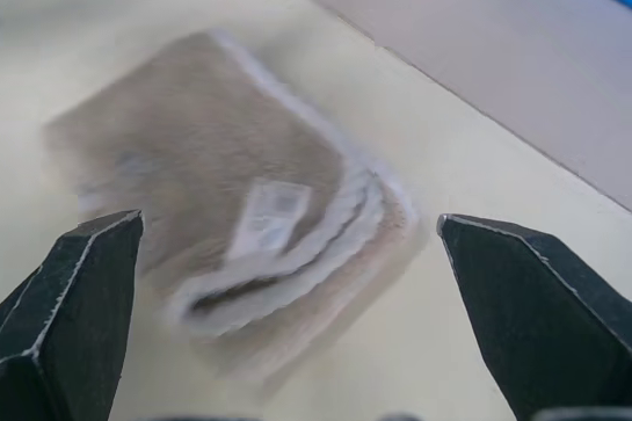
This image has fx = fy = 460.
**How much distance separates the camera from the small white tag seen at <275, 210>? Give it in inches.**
Maybe 8.6 inches.

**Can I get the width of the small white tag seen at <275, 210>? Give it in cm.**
2.5 centimeters

